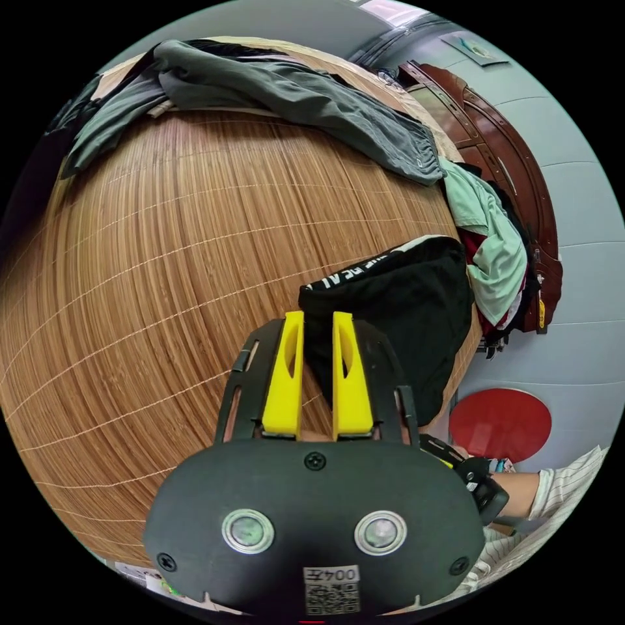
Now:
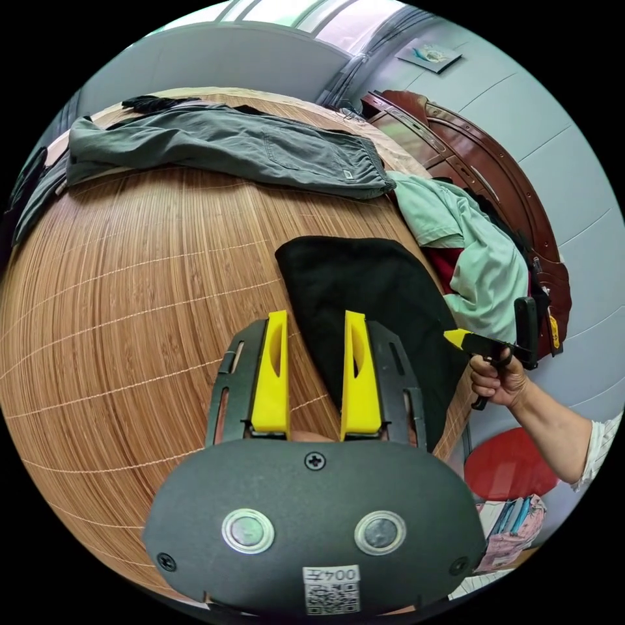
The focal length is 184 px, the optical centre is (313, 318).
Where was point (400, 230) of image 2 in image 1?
[443, 211]
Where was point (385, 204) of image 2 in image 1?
[436, 188]
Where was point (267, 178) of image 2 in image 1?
[389, 166]
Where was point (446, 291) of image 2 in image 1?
[469, 263]
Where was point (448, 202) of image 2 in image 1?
[481, 198]
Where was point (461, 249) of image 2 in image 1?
[485, 237]
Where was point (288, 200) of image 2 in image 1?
[397, 185]
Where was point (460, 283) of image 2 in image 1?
[480, 259]
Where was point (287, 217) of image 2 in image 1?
[401, 200]
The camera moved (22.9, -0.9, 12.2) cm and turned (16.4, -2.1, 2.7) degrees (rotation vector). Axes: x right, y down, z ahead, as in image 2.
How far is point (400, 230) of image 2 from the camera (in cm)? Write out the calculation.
In image 1: (443, 211)
Lens distortion: too large to triangulate
Depth: about 40.4 cm
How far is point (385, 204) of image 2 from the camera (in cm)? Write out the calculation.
In image 1: (436, 188)
Lens distortion: too large to triangulate
Depth: about 42.8 cm
